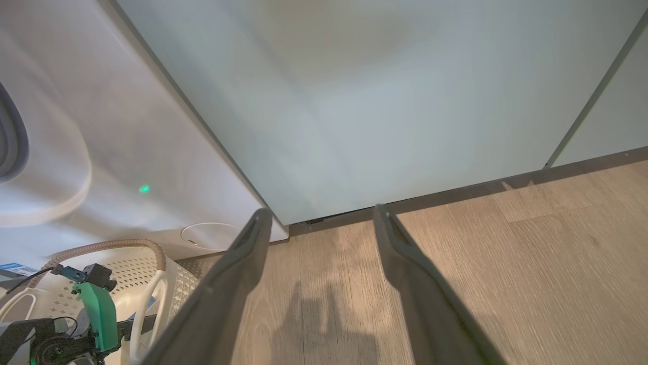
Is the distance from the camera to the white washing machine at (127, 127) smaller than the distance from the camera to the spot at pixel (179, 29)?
no
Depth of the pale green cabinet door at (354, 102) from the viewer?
The camera sees the pale green cabinet door at (354, 102) at a depth of 23.9 cm.
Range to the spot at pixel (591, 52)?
The spot at pixel (591, 52) appears at a camera distance of 22.0 cm.
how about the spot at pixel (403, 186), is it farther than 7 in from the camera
yes
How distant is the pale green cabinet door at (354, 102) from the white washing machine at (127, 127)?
As the crow flies, the white washing machine at (127, 127) to the pale green cabinet door at (354, 102) is 22.0 cm.
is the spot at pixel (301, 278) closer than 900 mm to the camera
yes
